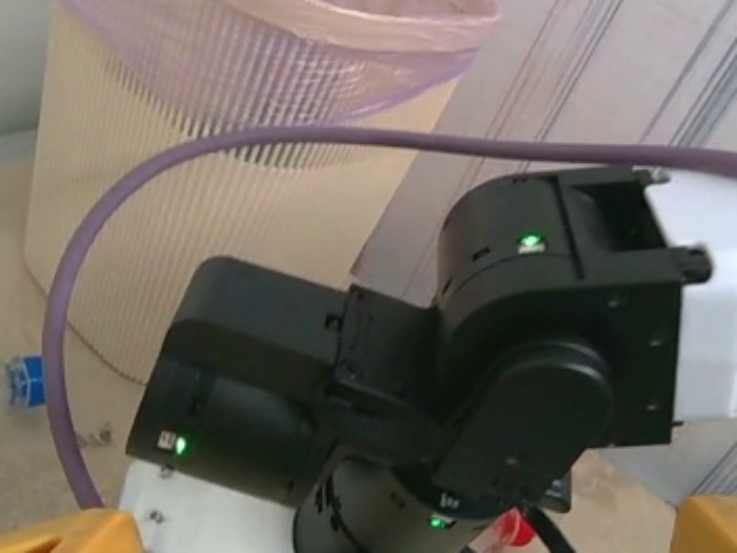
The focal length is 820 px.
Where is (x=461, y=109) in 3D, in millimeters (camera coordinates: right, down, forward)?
(86, -153, 745)

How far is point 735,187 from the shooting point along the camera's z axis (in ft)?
0.775

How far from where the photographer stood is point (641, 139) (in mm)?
672

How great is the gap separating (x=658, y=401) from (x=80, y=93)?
397mm

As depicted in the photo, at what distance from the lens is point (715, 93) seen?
0.632m

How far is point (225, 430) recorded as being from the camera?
0.255 m

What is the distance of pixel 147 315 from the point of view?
1.746ft

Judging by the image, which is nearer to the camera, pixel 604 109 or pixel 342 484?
pixel 342 484

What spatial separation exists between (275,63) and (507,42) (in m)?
0.346

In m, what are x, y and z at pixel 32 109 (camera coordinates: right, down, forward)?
(-0.338, -0.168, 0.823)

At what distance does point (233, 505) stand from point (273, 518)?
0.016 meters

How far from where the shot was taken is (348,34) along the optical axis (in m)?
0.412

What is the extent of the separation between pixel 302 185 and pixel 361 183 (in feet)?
0.189

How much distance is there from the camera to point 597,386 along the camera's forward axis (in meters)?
0.209

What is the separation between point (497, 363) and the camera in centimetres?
21.5

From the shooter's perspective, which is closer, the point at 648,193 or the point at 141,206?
the point at 648,193

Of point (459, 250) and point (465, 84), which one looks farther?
point (465, 84)

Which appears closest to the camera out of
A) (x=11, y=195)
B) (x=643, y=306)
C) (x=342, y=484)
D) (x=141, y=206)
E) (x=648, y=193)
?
(x=643, y=306)

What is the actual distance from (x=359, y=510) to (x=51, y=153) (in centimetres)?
37.2

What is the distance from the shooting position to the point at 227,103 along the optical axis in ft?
1.418

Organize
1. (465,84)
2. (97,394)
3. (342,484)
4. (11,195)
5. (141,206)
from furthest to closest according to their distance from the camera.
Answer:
(465,84)
(11,195)
(97,394)
(141,206)
(342,484)

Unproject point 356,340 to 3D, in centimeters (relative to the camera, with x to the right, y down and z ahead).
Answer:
(-0.3, 2.0, 25.6)

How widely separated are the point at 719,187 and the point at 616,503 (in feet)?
1.591
